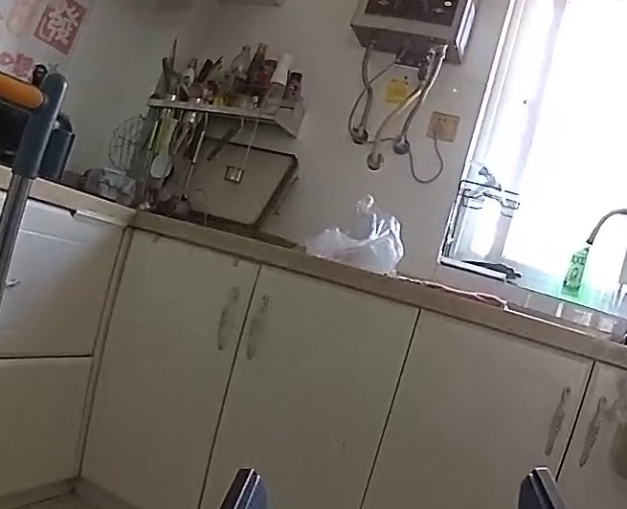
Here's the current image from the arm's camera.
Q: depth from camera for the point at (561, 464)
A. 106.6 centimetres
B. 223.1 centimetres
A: A
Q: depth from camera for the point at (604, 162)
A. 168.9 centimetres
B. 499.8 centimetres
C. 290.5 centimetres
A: A
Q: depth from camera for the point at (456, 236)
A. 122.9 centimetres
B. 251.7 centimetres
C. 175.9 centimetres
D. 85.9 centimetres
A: C
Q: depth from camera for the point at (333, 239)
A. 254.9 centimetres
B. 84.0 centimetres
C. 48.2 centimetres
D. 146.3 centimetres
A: D
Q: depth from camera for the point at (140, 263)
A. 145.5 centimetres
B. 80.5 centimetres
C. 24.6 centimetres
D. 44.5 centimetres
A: A
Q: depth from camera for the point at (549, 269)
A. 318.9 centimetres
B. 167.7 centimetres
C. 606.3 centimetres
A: B
